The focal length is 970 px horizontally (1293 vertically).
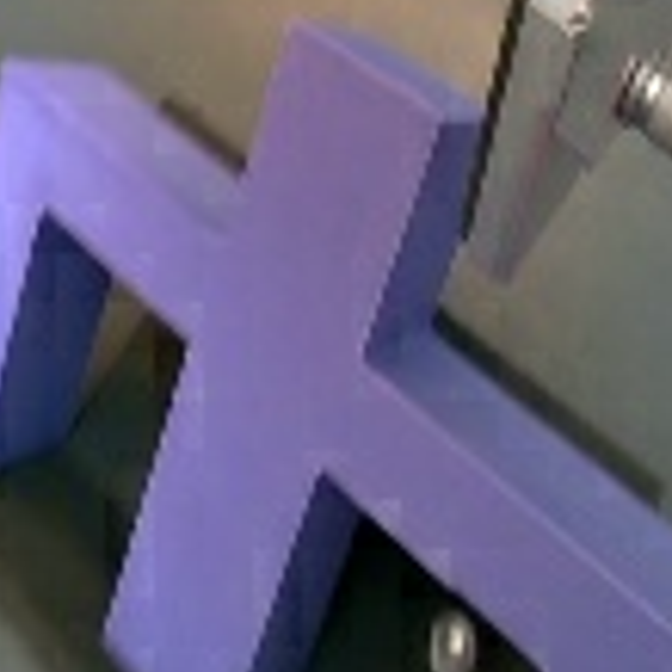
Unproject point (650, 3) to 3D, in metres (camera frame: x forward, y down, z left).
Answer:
(0.104, -0.027, -0.033)

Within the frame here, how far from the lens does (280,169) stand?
0.16 meters

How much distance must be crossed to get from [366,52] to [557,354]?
0.10m

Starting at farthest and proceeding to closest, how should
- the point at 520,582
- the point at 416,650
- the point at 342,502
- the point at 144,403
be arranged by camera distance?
1. the point at 144,403
2. the point at 416,650
3. the point at 342,502
4. the point at 520,582

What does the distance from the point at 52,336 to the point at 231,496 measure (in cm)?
6.2

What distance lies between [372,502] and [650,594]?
4.3 centimetres

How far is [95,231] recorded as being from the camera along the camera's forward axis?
18.6 cm

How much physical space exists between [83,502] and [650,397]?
0.435 feet

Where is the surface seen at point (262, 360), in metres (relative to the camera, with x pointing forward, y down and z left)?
(0.170, 0.003, 0.013)

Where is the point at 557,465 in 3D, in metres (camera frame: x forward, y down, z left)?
(0.166, 0.016, -0.036)

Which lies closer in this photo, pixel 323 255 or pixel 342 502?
pixel 323 255

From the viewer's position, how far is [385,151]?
0.15 meters

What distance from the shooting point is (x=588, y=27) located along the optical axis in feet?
0.36

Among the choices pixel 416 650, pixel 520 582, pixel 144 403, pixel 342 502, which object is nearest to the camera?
pixel 520 582

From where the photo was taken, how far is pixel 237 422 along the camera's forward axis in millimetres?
174

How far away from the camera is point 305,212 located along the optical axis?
163mm

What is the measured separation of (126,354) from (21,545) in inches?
2.05

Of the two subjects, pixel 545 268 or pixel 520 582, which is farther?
pixel 545 268

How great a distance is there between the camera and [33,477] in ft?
0.72

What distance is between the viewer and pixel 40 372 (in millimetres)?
216

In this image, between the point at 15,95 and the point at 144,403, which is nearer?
the point at 15,95

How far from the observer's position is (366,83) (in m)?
0.15
